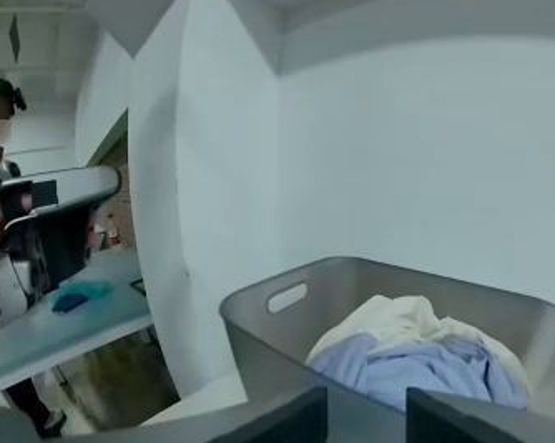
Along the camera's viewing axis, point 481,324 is 9 in out.
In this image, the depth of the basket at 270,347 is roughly 7 in.
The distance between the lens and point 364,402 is 5 in.
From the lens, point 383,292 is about 14 in away.
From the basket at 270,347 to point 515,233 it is 12 in.
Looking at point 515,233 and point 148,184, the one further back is point 148,184.
